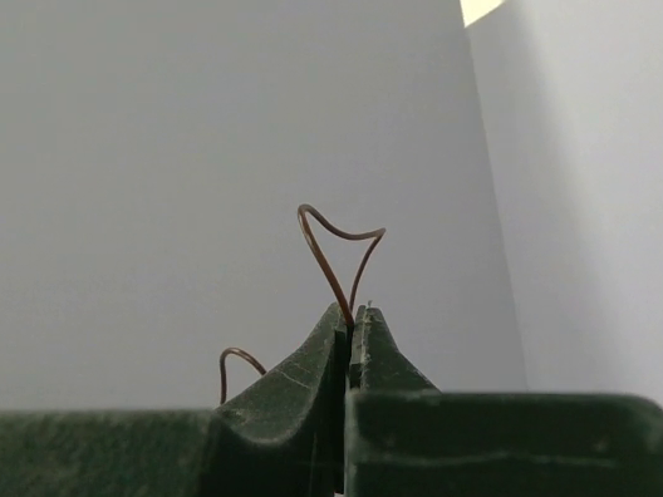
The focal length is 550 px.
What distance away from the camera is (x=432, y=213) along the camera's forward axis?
76.1 cm

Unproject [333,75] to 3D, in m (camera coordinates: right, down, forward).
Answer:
(0.004, -0.229, 0.727)

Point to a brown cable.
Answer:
[320,247]

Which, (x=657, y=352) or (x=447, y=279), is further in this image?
(x=447, y=279)

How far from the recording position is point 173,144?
0.700 meters

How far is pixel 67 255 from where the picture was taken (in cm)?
68.8

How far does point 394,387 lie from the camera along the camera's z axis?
0.086m

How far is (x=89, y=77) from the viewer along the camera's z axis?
677mm

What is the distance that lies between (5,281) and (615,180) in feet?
2.228

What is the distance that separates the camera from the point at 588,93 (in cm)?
48.9

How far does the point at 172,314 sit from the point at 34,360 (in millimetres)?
168

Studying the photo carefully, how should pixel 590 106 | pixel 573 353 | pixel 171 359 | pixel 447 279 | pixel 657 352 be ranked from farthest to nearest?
1. pixel 447 279
2. pixel 171 359
3. pixel 573 353
4. pixel 590 106
5. pixel 657 352

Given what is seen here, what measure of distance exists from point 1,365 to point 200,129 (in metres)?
0.371

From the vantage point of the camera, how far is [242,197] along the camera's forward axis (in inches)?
28.35

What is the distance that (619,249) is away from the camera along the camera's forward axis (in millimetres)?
476

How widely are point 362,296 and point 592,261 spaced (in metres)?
0.320

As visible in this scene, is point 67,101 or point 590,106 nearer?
point 590,106

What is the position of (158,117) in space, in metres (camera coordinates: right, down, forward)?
(-0.212, -0.162, 0.695)
